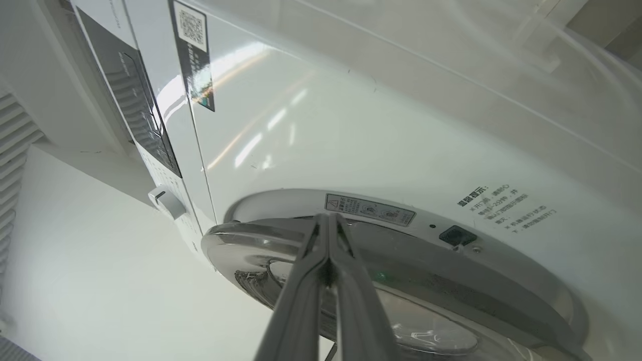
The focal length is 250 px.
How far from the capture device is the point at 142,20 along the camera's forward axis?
0.16 m

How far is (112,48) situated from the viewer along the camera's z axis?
19.6 cm

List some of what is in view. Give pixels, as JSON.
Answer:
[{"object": "small warning sticker", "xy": [369, 209]}]

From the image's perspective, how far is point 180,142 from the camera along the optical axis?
0.22 meters

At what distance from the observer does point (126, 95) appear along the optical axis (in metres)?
0.23

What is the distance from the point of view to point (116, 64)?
206mm
